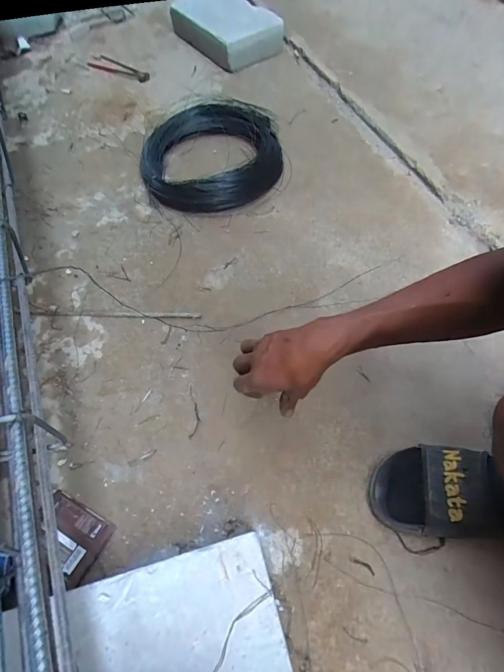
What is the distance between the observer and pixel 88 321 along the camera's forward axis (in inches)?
25.78

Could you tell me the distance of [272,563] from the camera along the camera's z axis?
471 millimetres

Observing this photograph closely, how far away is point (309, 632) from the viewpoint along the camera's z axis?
43.8cm

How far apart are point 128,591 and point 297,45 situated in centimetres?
128.1

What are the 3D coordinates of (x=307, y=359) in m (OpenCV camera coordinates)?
(0.058, 0.024, 0.388)

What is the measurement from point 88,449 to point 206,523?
204 mm

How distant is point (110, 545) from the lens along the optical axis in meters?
0.487

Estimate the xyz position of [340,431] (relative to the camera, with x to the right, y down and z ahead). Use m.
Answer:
(0.129, 0.141, 0.550)

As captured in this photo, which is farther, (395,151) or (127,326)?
(395,151)

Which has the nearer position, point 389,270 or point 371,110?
point 389,270

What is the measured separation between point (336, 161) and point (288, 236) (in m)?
0.286

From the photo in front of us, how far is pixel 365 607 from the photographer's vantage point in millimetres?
447

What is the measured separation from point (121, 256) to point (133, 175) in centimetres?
21.7

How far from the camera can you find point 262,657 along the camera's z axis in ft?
1.217

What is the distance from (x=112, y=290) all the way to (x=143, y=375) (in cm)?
18.6

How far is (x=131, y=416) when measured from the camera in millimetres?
571

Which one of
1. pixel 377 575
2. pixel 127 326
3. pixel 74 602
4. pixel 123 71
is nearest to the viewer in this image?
pixel 74 602

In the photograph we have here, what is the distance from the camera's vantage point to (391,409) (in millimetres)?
563

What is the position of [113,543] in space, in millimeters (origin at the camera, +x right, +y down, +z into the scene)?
(-181, 271, 488)

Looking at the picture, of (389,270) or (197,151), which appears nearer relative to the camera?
(389,270)

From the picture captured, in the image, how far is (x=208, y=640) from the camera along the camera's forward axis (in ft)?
1.233

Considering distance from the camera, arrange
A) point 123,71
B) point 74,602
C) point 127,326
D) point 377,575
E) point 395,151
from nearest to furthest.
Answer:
point 74,602 → point 377,575 → point 127,326 → point 395,151 → point 123,71

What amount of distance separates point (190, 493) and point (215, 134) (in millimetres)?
758
